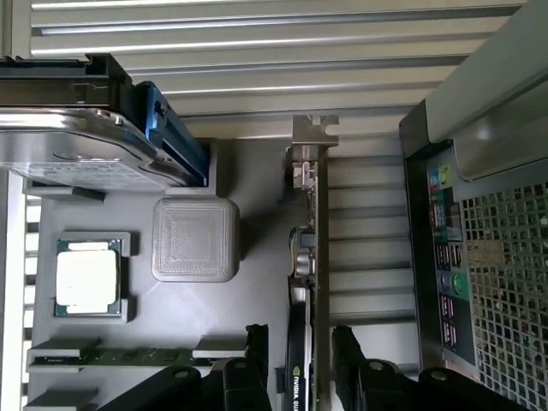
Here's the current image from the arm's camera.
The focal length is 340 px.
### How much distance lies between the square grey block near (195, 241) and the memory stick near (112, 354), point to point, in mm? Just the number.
174

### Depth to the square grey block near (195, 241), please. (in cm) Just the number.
11.2

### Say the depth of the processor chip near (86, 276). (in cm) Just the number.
23.6

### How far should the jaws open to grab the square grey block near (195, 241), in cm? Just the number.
2.9

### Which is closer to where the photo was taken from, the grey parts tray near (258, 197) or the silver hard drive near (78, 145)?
silver hard drive

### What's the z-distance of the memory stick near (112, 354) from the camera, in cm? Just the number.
23.3

